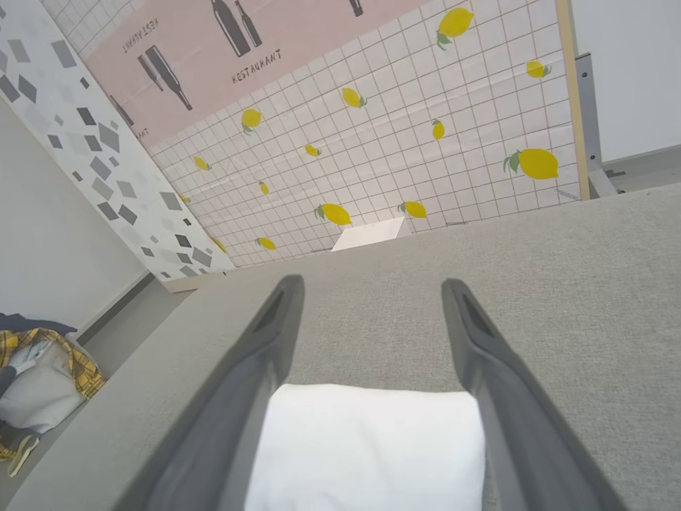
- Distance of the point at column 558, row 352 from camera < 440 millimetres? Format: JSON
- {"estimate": true}
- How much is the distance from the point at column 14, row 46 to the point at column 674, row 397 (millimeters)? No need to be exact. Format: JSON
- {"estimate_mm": 1784}
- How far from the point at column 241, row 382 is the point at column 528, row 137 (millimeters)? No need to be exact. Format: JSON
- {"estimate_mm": 893}
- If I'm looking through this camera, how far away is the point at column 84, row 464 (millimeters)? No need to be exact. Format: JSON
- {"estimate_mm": 422}
